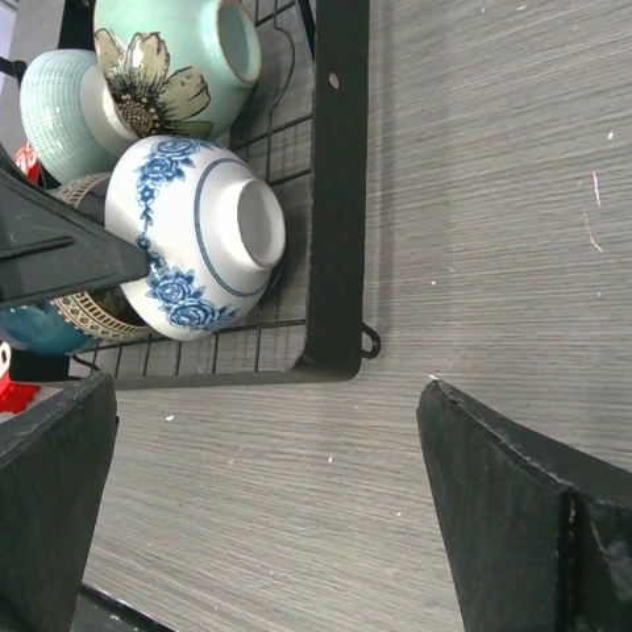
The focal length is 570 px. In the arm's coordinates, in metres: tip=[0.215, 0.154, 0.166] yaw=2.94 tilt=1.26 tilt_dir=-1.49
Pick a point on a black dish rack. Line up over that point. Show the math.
Black dish rack: at (314, 167)
Spot straight below the gripper: (493, 430)
Error right in the image: about -0.045 m
Error up in the image: about 0.121 m
Image right, in the arm's axes = (cos(yaw), sin(yaw)) = (cos(2.94), sin(2.94)) = (-0.980, 0.200)
Image up, in the arm's axes = (-sin(yaw), cos(yaw)) = (-0.200, -0.980)
Move = error right * image right + error up * image up = -0.045 * (-0.980, 0.200) + 0.121 * (-0.200, -0.980) = (0.020, -0.128) m
Goal = tip + move = (0.215, 0.154) + (0.020, -0.128) = (0.235, 0.026) m
Length of the move = sqrt(0.020^2 + (-0.128)^2) = 0.130 m
Lined up before moving (within 0.02 m)? 0.130 >= 0.02, so no
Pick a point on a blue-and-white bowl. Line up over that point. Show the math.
Blue-and-white bowl: at (192, 207)
Spot straight below the gripper: (493, 430)
Error right in the image: about -0.096 m
Error up in the image: about 0.107 m
Image right, in the arm's axes = (cos(yaw), sin(yaw)) = (cos(2.94), sin(2.94)) = (-0.980, 0.200)
Image up, in the arm's axes = (-sin(yaw), cos(yaw)) = (-0.200, -0.980)
Move = error right * image right + error up * image up = -0.096 * (-0.980, 0.200) + 0.107 * (-0.200, -0.980) = (0.073, -0.124) m
Goal = tip + move = (0.215, 0.154) + (0.073, -0.124) = (0.288, 0.030) m
Length of the move = sqrt(0.073^2 + (-0.124)^2) = 0.144 m
Lined up before moving (within 0.02 m)? 0.144 >= 0.02, so no
